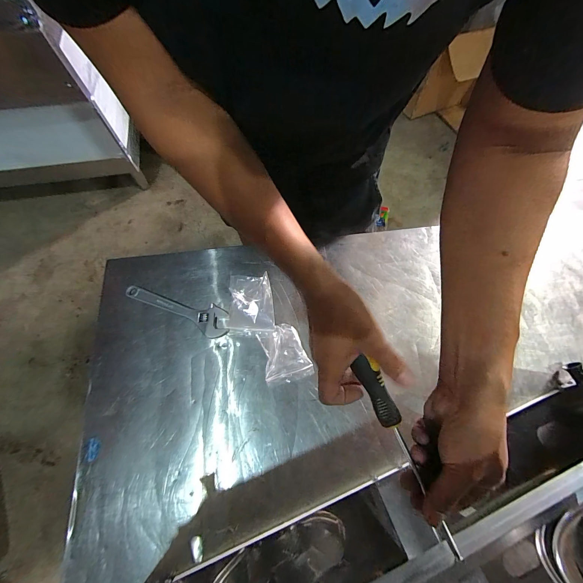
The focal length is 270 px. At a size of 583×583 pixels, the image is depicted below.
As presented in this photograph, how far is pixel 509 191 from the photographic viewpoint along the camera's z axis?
246 mm

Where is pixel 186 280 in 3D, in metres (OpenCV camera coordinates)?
(-0.192, -0.019, 0.484)

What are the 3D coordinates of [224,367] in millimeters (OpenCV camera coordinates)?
(-107, 123, 427)

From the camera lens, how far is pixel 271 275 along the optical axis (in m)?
0.491

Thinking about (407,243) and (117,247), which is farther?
(117,247)

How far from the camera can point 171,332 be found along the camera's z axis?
44.2cm

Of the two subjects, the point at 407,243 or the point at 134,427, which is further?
the point at 407,243

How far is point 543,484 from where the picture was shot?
0.288 m

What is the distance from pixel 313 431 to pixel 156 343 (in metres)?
0.285

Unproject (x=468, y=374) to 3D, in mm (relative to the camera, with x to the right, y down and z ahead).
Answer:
(167, 78, 250)

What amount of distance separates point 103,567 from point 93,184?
158.1cm

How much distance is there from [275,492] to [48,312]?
1.401 metres

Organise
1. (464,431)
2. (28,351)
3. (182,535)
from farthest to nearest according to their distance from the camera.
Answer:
(28,351), (182,535), (464,431)

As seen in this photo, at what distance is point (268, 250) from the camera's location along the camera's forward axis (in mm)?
272

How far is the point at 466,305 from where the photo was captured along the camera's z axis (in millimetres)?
266

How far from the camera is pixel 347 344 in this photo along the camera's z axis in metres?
0.261

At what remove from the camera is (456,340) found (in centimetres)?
26.8

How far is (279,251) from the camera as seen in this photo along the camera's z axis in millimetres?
270

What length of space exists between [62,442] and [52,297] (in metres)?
0.644

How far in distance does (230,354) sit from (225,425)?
10.4 centimetres

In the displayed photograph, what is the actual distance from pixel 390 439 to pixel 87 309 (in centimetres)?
145.0

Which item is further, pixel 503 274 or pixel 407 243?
pixel 407 243

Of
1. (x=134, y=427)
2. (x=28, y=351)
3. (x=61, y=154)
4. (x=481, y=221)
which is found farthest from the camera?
(x=61, y=154)
